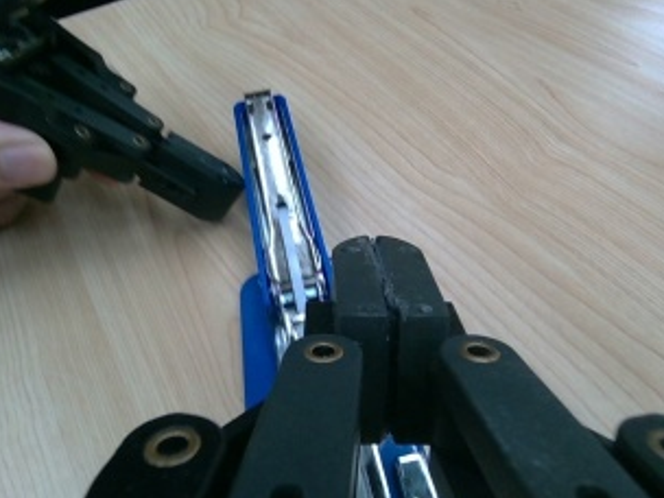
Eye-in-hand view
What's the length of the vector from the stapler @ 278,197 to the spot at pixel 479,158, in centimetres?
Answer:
About 11 cm, straight-line.
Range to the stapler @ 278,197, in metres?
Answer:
Depth: 0.19 m.
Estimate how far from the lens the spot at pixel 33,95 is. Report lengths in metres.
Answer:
Its depth is about 0.16 m.
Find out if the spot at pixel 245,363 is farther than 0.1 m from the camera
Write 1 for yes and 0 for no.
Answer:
1
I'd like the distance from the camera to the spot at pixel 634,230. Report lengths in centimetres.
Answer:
About 21 cm from the camera.
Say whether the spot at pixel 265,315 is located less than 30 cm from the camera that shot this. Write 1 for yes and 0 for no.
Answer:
1
